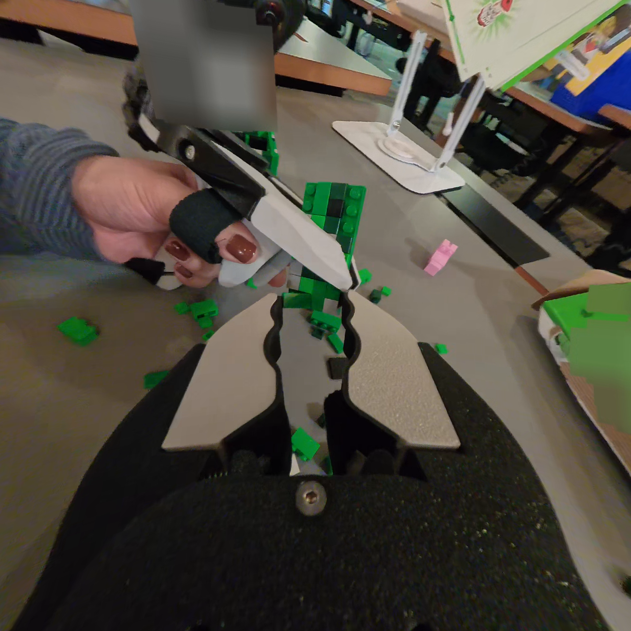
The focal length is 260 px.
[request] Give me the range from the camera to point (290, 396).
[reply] 6.9 in.
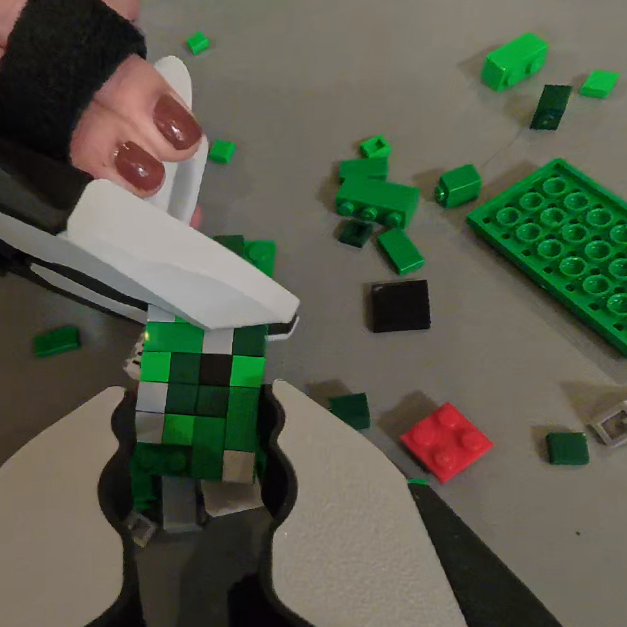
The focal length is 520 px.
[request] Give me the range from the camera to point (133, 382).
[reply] 6.6 in.
